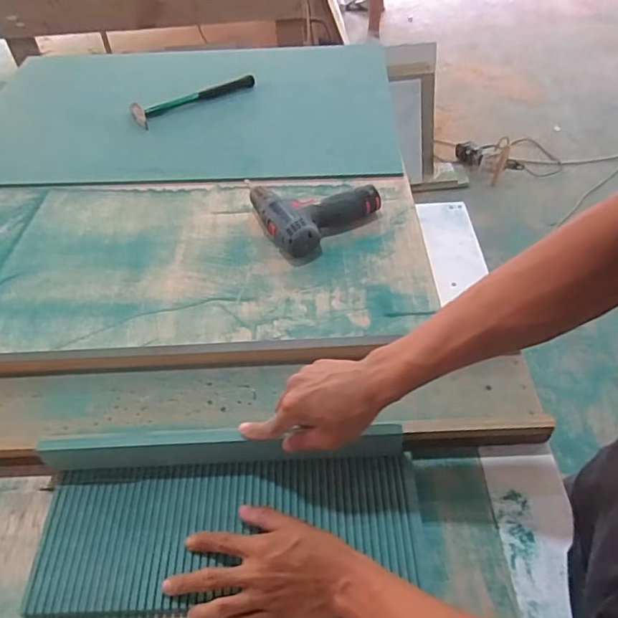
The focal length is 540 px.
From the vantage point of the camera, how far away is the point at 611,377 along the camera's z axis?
1571mm

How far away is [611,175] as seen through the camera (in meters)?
2.192

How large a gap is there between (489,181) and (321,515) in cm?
191.9

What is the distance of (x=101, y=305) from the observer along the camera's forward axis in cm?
79.4

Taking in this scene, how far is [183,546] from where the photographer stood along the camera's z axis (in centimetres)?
55.1

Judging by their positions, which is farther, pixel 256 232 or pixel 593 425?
pixel 593 425

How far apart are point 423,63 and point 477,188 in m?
0.523

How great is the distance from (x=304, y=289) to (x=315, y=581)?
1.364 ft

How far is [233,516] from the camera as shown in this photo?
22.40 inches

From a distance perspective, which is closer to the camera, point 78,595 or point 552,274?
point 552,274

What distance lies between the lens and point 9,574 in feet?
1.812

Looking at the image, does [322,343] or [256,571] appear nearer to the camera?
[256,571]

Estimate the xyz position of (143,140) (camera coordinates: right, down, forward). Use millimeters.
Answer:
(-333, -339, 1082)

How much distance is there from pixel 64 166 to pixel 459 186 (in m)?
1.604

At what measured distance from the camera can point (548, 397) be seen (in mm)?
1563

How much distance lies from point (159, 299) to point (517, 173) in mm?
1863

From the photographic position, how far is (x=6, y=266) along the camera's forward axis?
0.858 meters

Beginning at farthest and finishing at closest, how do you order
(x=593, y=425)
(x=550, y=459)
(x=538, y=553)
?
(x=593, y=425)
(x=550, y=459)
(x=538, y=553)

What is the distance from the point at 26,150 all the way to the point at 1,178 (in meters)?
0.088

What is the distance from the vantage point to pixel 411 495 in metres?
0.582

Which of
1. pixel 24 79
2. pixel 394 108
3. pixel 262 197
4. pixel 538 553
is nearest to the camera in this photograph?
pixel 538 553

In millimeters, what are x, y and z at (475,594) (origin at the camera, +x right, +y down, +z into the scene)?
(165, 283, 532)

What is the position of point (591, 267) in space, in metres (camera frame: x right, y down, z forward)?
(0.218, -0.032, 0.416)
